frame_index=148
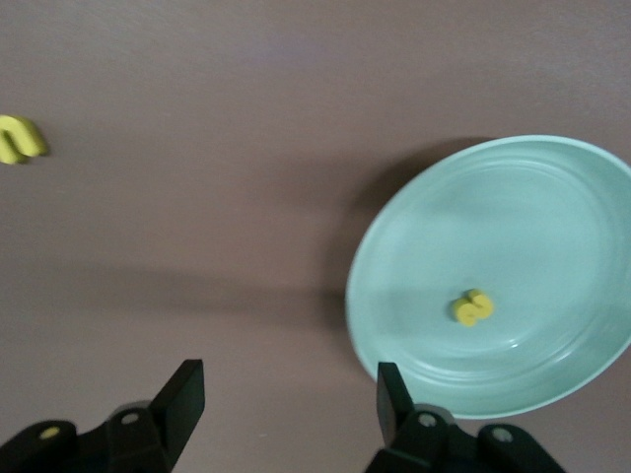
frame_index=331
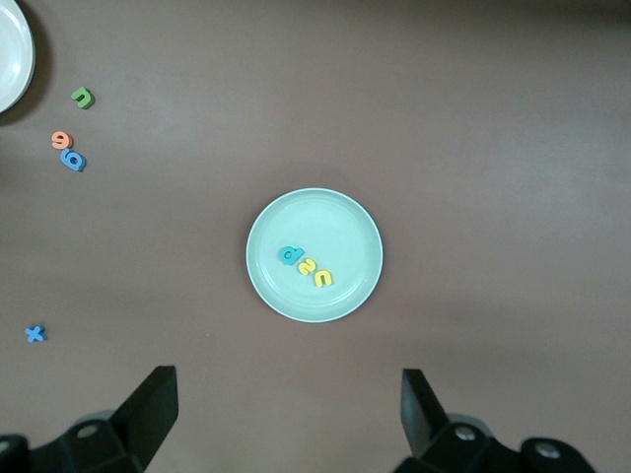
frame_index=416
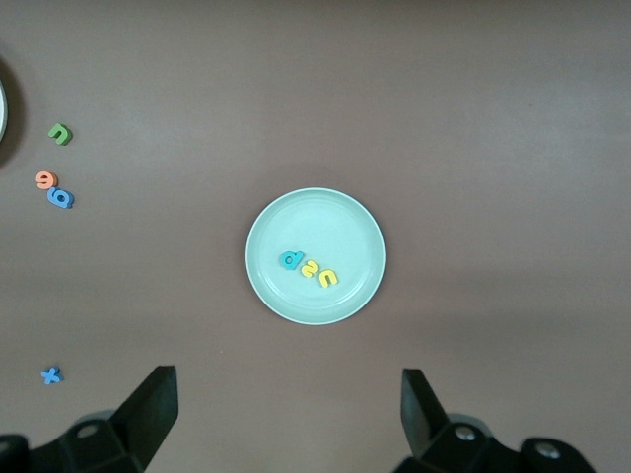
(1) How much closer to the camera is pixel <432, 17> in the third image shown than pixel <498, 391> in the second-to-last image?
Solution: 3.1 in
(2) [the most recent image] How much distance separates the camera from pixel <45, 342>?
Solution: 23.4 in
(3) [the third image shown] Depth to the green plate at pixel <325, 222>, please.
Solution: 21.8 in
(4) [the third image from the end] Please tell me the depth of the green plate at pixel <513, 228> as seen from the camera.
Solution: 9.6 in
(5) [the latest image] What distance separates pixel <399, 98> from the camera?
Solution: 21.1 in
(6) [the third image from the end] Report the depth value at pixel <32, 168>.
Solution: 9.0 in
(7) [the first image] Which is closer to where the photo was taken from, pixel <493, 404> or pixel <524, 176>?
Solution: Pixel <524, 176>
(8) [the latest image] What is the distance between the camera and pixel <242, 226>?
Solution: 22.2 in
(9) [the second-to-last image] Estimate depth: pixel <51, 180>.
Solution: 22.5 in
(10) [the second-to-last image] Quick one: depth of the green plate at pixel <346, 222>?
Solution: 22.3 in
